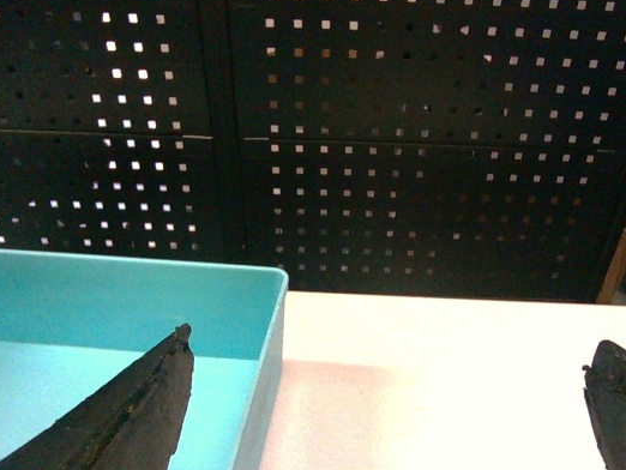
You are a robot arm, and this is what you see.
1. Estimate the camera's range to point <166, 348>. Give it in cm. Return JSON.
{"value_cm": 9.4}
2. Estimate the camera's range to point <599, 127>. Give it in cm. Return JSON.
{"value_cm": 69.6}
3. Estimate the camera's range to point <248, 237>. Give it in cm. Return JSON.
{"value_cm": 82.6}
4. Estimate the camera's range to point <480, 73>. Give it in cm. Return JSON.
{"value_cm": 66.6}
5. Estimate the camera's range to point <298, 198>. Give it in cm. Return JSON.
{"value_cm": 78.2}
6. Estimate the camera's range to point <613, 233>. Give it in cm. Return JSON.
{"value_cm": 77.3}
